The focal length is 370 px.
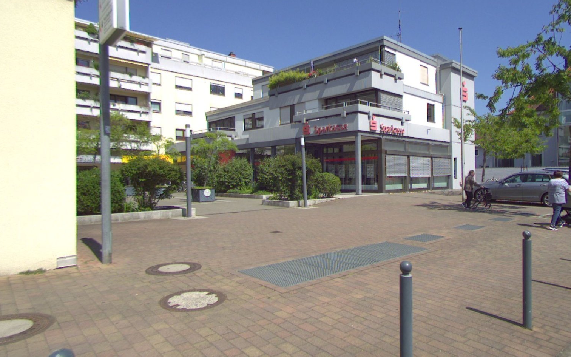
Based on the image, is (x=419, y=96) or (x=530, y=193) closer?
(x=530, y=193)

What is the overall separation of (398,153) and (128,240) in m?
18.2

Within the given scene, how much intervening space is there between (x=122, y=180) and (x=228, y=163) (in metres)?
14.0

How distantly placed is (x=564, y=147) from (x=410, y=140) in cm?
2024

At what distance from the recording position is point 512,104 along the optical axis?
13000mm

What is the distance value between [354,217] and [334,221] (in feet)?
3.90

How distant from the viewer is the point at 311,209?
1446 centimetres

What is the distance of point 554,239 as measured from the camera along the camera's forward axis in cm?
786

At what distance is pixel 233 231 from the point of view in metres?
9.04

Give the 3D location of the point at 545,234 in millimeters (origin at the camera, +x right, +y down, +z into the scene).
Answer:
(6068, 1253, 8442)

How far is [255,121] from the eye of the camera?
31.0 m

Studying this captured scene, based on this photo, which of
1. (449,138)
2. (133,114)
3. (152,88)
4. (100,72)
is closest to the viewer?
(100,72)

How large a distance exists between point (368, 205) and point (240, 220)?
6.41m

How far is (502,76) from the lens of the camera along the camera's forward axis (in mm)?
12469

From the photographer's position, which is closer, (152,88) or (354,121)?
(354,121)

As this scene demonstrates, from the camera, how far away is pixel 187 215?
1278 cm

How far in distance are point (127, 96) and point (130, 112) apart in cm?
248

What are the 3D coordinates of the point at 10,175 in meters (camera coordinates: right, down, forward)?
(-3.71, -0.04, 5.32)

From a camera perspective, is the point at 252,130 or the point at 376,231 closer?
the point at 376,231

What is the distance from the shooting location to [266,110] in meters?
29.8

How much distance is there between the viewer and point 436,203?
15.8 metres

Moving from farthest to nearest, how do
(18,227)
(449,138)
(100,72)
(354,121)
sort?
(449,138), (354,121), (100,72), (18,227)

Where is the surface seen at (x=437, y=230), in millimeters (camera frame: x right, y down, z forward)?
(3770, 1245, 9106)
